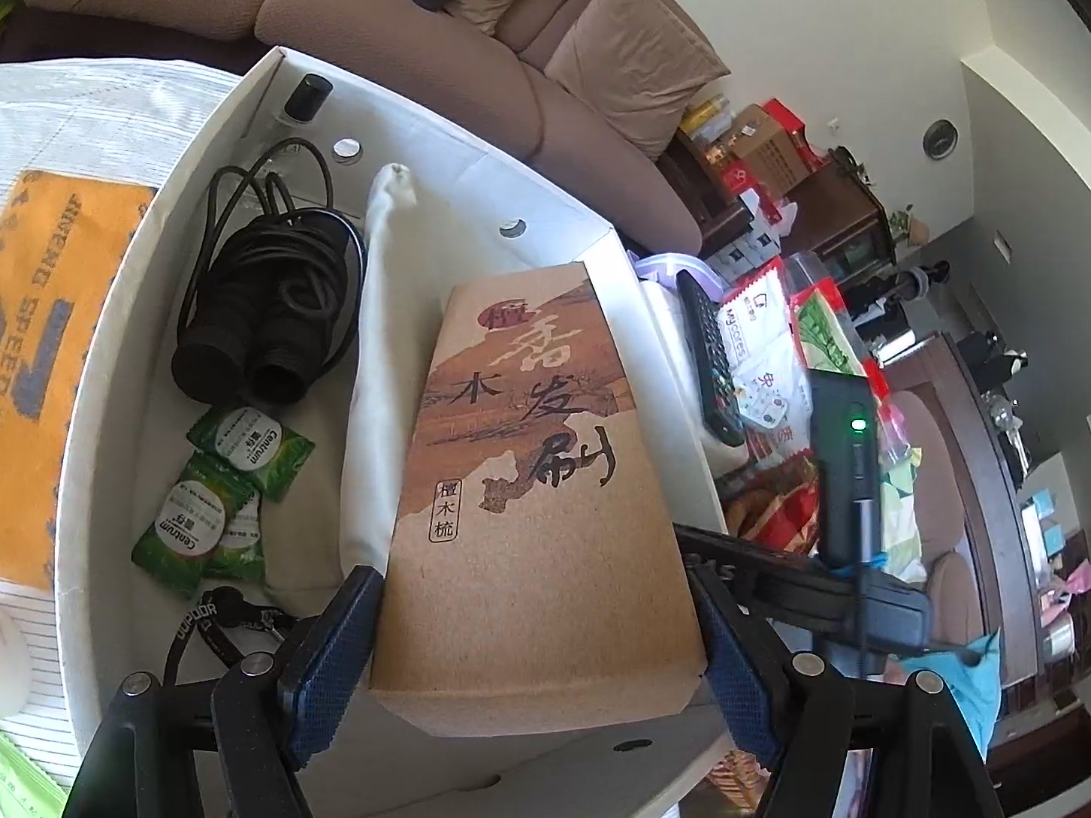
the cork-brown box located at 533,487 distance to camera (centimetres): 12.7
the cork-brown box located at 533,487 breadth (centimetres): 7.5
